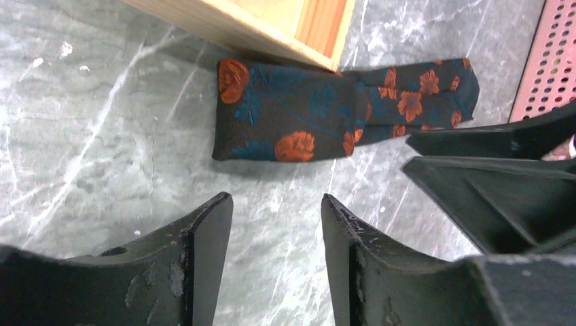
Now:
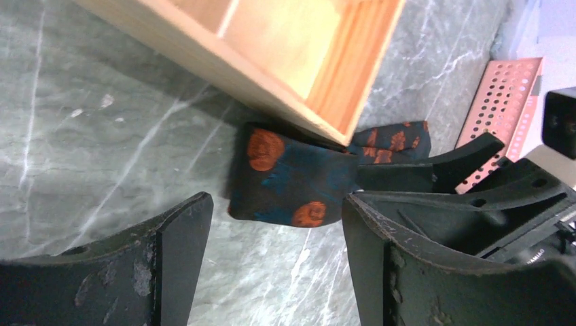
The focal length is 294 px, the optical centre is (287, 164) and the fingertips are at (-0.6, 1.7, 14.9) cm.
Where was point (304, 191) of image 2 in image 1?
[283, 120]
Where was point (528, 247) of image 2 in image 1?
out of view
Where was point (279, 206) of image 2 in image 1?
[256, 139]
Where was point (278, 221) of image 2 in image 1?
[260, 157]
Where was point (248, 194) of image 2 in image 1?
[225, 132]
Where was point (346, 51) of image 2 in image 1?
out of view
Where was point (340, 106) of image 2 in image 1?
[325, 29]
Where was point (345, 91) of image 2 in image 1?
[328, 13]
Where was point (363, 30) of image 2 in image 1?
out of view
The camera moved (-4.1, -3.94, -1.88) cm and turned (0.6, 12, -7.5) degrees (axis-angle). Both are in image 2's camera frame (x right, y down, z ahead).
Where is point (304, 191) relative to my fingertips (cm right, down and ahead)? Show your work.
In image 1: (283, 120)
Lens distortion: small
Corrected for the turn = (283, 120) rotated by (-0.6, -12, 7.5) degrees = (226, 118)
Parallax in x = 226 - 304 = -78 px
Pixels from centre = 226 - 287 = -61 px
Depth = (focal length · move right - pixels from centre · move ahead) / parallax = (294 · (-4.1) - (-61) · (-1.88)) / (-78) = (-1205.4 - 114.68) / (-78) = -1320.08 / (-78) = 16.9 cm
Right of the camera = (x - centre x) · depth / focal length = (304 - 287) · 16.9 / 294 = 1.0 cm
Down from the camera = (y - centre y) · depth / focal length = (191 - 164) · 16.9 / 294 = 1.6 cm
From the fingertips = (right, down, depth) - fingertips = (1.0, 1.6, 16.9) - (-0.6, 1.7, 14.9) = (1.6, -0.1, 2.0) cm
Between the fingers? maybe
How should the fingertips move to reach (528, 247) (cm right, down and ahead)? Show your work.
In image 1: out of view, so can't triangulate
Depth by eye ≈ 18.2 cm
Right of the camera ≈ 15.1 cm
Down from the camera ≈ 5.2 cm
From the fingertips = (right, down, depth) - fingertips = (15.1, 5.2, 18.2) - (-0.6, 1.7, 14.9) = (15.7, 3.5, 3.3) cm
Between the fingers? no
